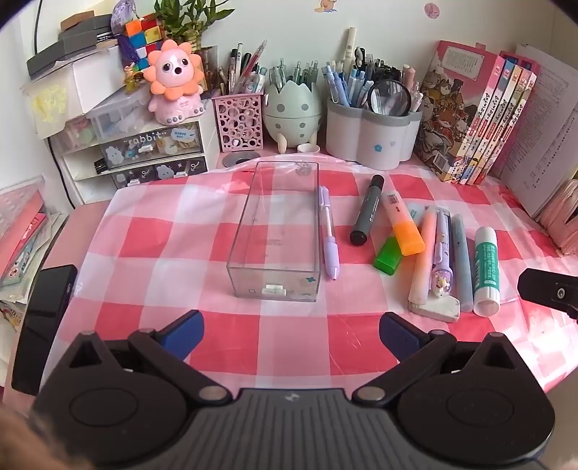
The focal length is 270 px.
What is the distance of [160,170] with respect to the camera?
316 millimetres

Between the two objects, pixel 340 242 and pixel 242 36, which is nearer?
pixel 340 242

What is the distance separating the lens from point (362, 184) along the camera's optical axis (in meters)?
0.342

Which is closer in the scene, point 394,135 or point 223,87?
point 394,135

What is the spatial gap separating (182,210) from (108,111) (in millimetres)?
159

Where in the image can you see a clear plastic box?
[278,231]

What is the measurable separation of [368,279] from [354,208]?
0.102 metres

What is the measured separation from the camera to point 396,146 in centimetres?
33.5

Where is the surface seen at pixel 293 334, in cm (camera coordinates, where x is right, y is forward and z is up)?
(0.2, 20.9, -6.7)

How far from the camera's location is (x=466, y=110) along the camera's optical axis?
0.941ft

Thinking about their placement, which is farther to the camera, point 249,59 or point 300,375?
point 249,59

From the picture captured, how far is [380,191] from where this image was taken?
31.8 centimetres

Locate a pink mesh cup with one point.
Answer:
[238, 121]

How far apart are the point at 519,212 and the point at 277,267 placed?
0.396m

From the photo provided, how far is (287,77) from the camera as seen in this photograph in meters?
0.363

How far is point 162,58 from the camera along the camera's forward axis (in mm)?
219

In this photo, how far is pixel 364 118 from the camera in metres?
0.318

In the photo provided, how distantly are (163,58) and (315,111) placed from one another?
22.0 centimetres

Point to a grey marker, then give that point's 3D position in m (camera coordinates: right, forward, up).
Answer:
(367, 210), at (0.083, 0.286, 0.044)

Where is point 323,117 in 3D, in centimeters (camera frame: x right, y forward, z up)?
(4.8, 37.4, 20.2)

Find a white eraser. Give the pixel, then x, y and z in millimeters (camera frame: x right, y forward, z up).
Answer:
(435, 307), at (128, 211, -51)

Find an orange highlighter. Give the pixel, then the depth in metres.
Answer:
(403, 224), 0.254 metres

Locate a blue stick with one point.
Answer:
[462,260]
